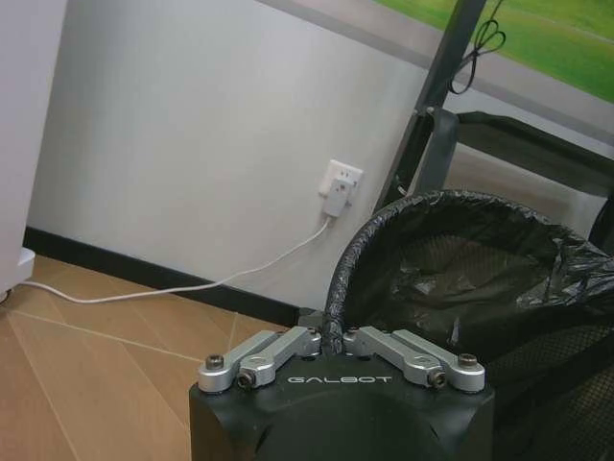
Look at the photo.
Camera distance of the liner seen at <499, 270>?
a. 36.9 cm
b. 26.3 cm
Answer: b
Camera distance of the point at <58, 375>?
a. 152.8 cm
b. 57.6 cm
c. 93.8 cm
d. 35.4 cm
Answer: b
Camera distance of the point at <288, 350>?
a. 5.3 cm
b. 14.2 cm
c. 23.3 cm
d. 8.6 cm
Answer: b
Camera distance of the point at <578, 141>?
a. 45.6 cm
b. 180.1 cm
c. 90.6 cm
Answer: c
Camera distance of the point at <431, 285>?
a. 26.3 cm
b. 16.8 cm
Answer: a
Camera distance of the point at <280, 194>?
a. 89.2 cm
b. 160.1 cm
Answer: a
